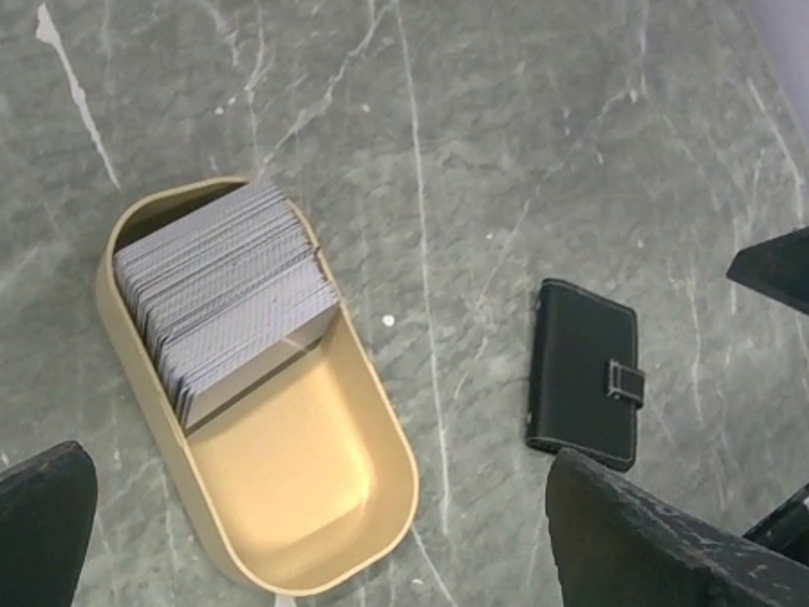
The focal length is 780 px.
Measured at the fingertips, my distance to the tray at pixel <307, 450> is 24.7 cm.
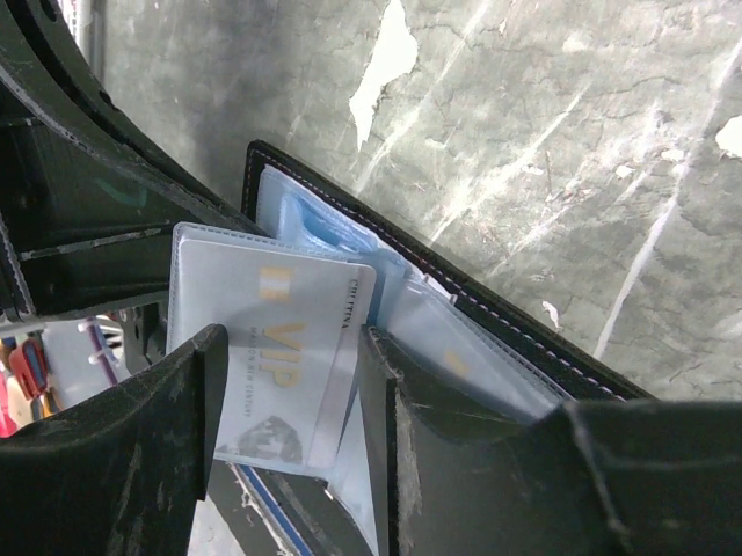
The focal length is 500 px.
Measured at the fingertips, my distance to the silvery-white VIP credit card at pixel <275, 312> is 0.9 cm.
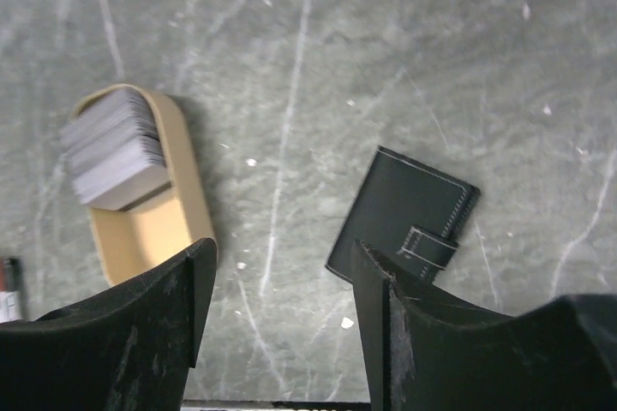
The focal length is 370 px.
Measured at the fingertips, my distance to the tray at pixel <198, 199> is 19.3 cm.
